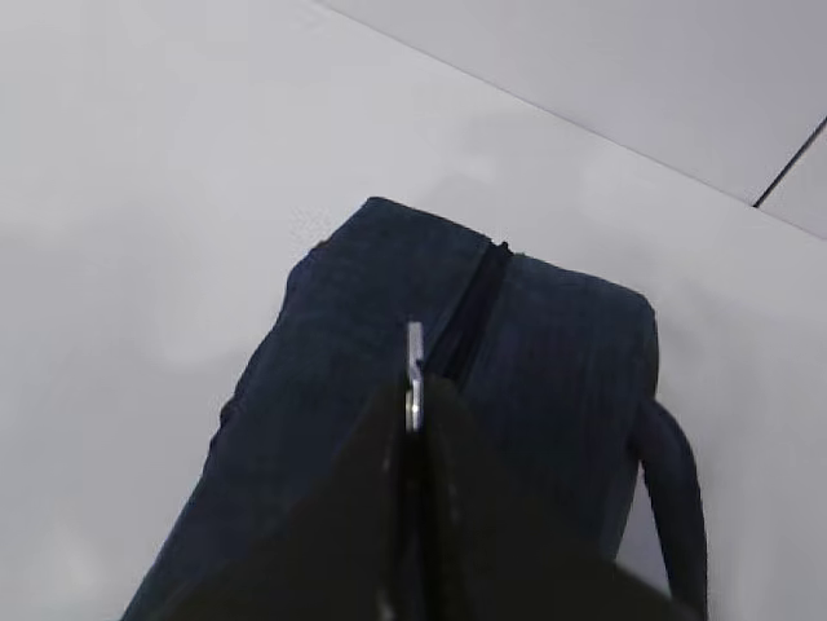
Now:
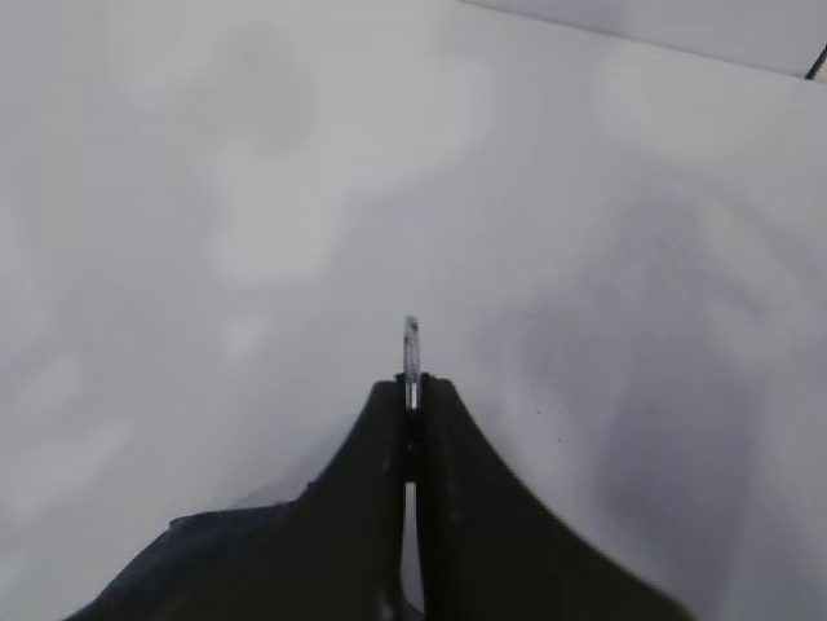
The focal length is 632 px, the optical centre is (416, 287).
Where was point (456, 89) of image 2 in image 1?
[521, 174]
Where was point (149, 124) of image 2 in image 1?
[304, 151]
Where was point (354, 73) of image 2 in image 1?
[452, 148]
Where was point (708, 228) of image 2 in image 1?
[676, 300]
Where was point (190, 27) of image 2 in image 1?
[341, 92]
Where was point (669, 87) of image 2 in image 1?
[666, 204]
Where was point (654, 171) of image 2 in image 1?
[646, 256]
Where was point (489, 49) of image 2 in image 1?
[547, 153]
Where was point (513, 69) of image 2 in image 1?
[562, 169]
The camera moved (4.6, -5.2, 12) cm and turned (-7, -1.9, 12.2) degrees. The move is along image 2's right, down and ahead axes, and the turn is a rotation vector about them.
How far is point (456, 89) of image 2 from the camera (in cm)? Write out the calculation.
In image 1: (521, 174)
Lens distortion: small
Corrected for the turn = (521, 174) rotated by (7, 1.9, -12.2) degrees = (511, 69)
Disparity in x = 511 - 456 = 55 px
Pixels from centre = 511 - 416 = 95 px
Depth = (focal length * move right - pixels from centre * move ahead) / disparity = (632 * 4.6 - 95 * 12) / 55 = (2907.2 - 1140) / 55 = 1767.2 / 55 = 32.1 cm
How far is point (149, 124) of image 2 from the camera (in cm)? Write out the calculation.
In image 1: (304, 151)
Lens distortion: small
Corrected for the turn = (304, 151) rotated by (7, 1.9, -12.2) degrees = (287, 95)
Disparity in x = 287 - 149 = 138 px
Pixels from centre = 287 - 416 = -129 px
Depth = (focal length * move right - pixels from centre * move ahead) / disparity = (632 * 4.6 - (-129) * 12) / 138 = (2907.2 - (-1548)) / 138 = 4455.2 / 138 = 32.3 cm
